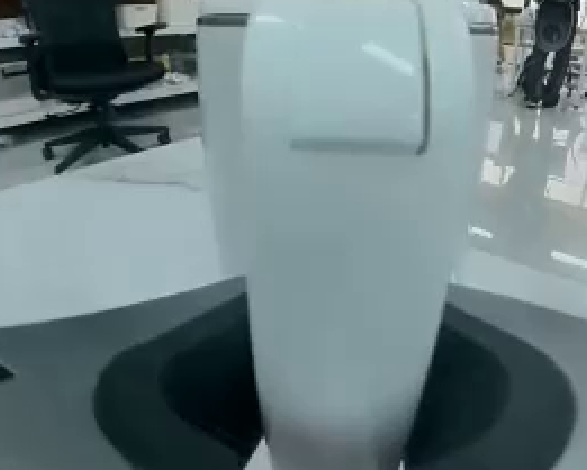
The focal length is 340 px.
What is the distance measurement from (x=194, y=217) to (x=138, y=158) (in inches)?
9.50

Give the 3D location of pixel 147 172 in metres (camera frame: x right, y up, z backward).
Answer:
(-0.258, 0.098, -0.585)

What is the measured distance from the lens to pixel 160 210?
49.2 centimetres

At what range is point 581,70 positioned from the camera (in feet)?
8.397

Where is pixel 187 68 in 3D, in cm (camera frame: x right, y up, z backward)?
(-94.4, 133.6, -260.8)

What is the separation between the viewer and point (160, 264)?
404 millimetres

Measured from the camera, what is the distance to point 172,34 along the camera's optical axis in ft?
8.140

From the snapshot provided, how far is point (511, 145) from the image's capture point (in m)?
1.941

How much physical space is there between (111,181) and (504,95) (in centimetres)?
380.7

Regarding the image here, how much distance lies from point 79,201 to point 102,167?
0.388 ft

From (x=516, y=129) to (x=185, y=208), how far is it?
261.4 centimetres

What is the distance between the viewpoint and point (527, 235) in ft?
3.984

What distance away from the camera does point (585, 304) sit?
0.289m

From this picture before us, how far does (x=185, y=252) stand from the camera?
0.423 meters

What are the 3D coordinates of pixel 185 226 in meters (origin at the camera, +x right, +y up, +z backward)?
(-0.144, 0.008, -0.466)

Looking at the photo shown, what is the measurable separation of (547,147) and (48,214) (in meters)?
2.561

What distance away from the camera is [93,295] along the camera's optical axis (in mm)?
357
